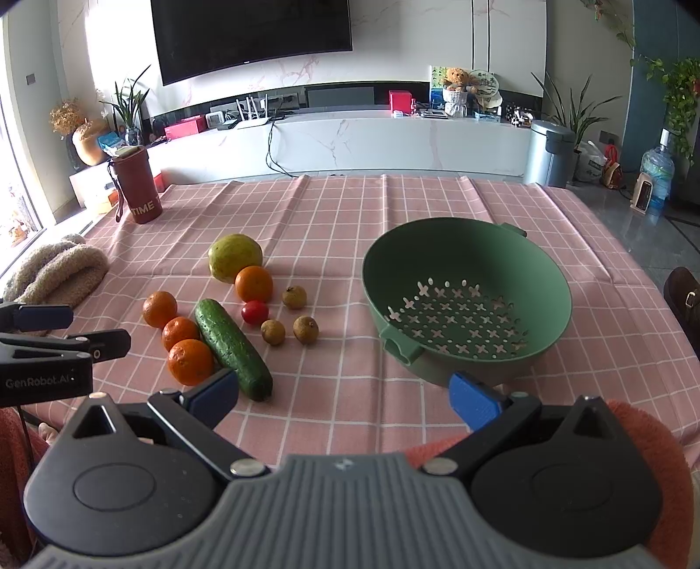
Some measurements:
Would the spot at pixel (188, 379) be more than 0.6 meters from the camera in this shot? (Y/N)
N
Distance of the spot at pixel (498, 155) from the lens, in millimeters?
1603 millimeters
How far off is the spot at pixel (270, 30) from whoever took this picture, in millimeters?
1338 millimeters
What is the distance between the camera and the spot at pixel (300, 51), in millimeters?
1429 millimeters
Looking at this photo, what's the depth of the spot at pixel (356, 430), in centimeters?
25.4 centimeters
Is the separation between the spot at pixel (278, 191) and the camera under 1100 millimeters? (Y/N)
Y
